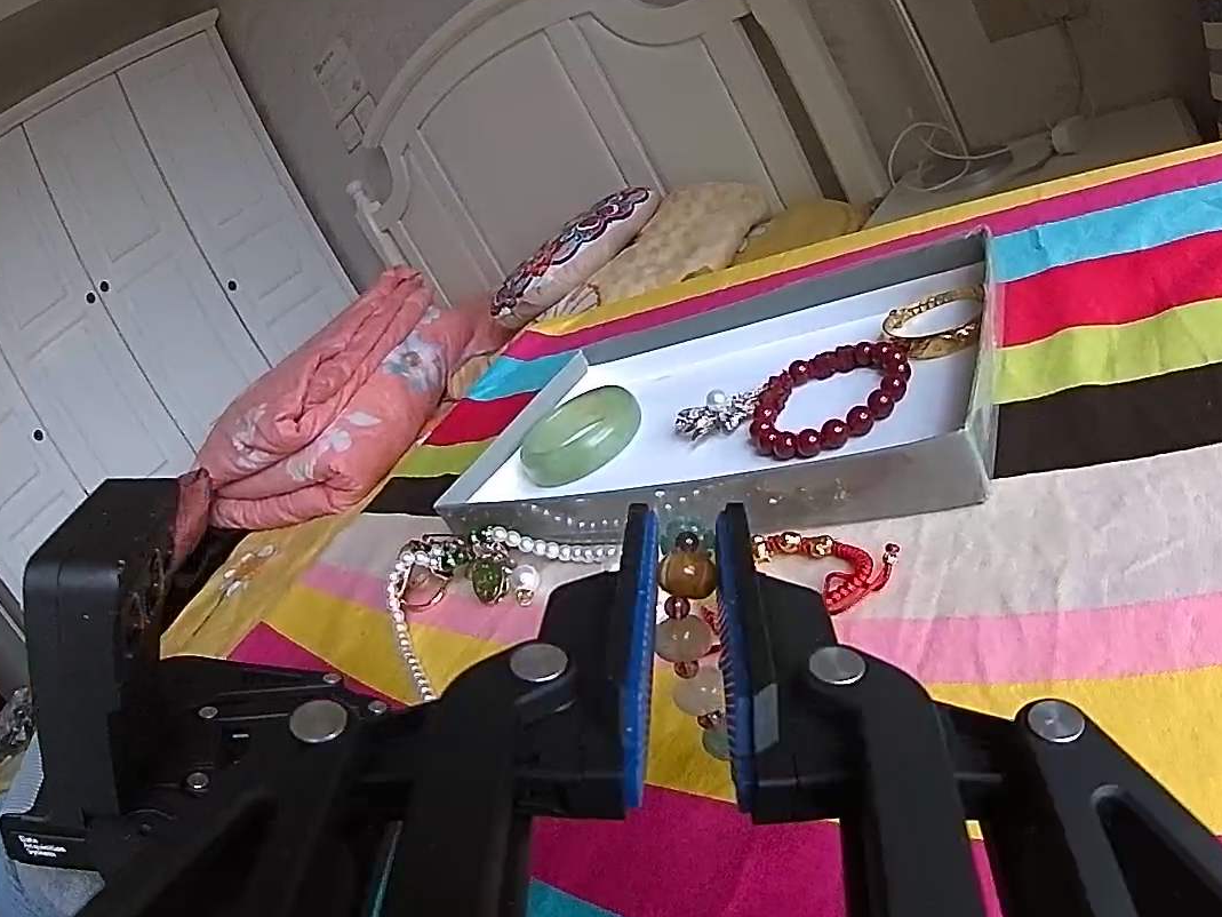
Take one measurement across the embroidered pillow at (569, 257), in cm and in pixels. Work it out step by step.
True size ≈ 36.0 cm
Edge pixels: (497, 318), (649, 190)
Size in the image = √((649 − 497)² + (318 − 190)²) = 199 px
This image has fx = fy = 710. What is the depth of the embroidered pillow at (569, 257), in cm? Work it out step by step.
Depth = focal length × true size ÷ size in the image = 710 × 36.0 ÷ 199 = 128.4 cm
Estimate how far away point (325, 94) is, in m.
1.90
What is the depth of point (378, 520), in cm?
49.8
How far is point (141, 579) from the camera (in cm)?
13.8
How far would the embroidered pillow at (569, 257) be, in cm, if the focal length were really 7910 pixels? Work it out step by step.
Depth = focal length × true size ÷ size in the image = 7910 × 36.0 ÷ 199 = 1431.0 cm
